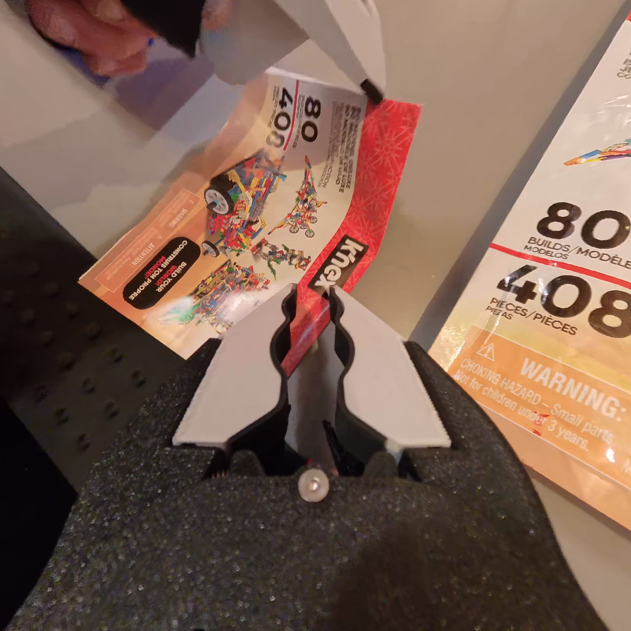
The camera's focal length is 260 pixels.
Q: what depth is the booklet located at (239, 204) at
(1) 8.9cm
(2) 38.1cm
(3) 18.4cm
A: 3
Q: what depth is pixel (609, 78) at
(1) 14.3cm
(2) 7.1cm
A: 1
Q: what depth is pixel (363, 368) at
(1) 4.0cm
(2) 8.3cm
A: 2
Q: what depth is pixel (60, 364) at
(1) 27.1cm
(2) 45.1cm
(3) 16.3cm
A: 3
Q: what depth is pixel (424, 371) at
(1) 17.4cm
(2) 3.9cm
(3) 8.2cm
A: 3
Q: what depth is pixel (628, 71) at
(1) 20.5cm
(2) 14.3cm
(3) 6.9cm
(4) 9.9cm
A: 2
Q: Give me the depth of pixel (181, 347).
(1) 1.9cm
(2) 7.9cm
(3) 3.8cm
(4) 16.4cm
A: 4
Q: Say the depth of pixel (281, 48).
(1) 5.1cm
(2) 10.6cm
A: 2
